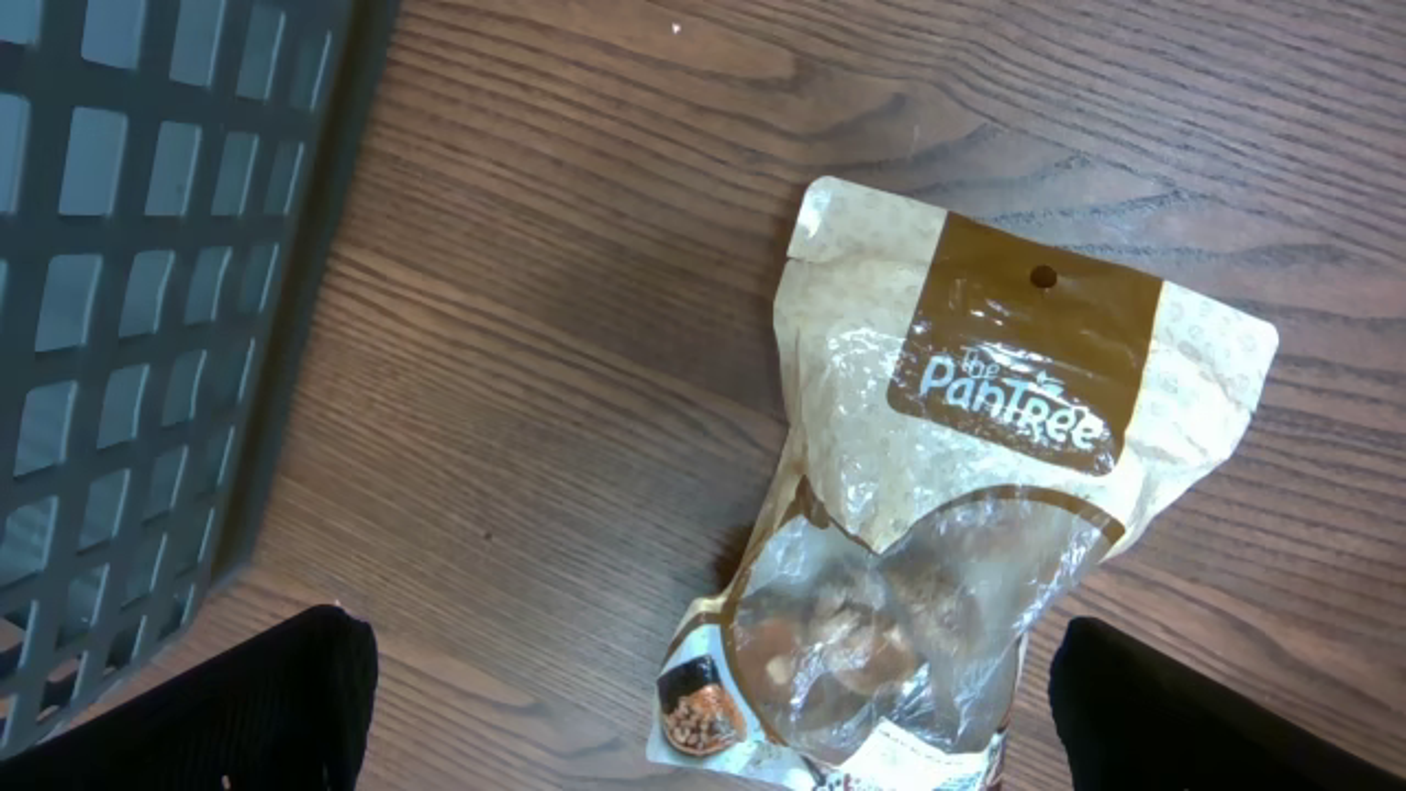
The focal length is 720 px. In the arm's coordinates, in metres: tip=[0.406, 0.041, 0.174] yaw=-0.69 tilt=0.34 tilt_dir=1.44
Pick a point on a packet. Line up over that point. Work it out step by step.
Packet: at (1022, 385)
Going straight down, the gripper lands at: (786, 417)
Offset right in the image ≈ 0.071 m
Offset up in the image ≈ 0.017 m
Image right, in the arm's axes = (cos(yaw), sin(yaw)) = (cos(-0.69), sin(-0.69)) = (0.771, -0.637)
Image up, in the arm's axes = (-sin(yaw), cos(yaw)) = (0.637, 0.771)
Move = offset right × image right + offset up × image up = 0.071 × (0.771, -0.637) + 0.017 × (0.637, 0.771) = (0.066, -0.032) m
Target = tip + move = (0.406, 0.041) + (0.066, -0.032) = (0.472, 0.009) m
Distance to move = √(0.066² + (-0.032)²) = 0.073 m
Lined up already (within 0.02 m)? 0.073 ≥ 0.02, so no
